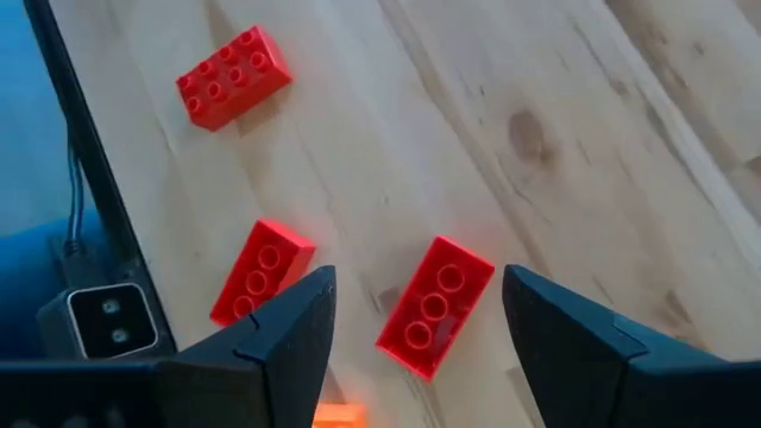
Is the red studded plastic brick at pixel 270,265 or the red block at pixel 453,275 located closer to the gripper's fingertips?
(a) the red block
(b) the red studded plastic brick
Answer: a
which side of the image does the orange block at pixel 341,411 need to move toward to line up with the gripper?
(a) right
(b) left
Answer: a
If the robot picked up the orange block at pixel 341,411 and carried it over to the red block at pixel 453,275, would it move up or down in the image?
(a) down
(b) up
Answer: b
Would the fingertips overshoot the orange block at pixel 341,411 if the gripper advanced 0.15 m?
(a) Yes
(b) No
Answer: a
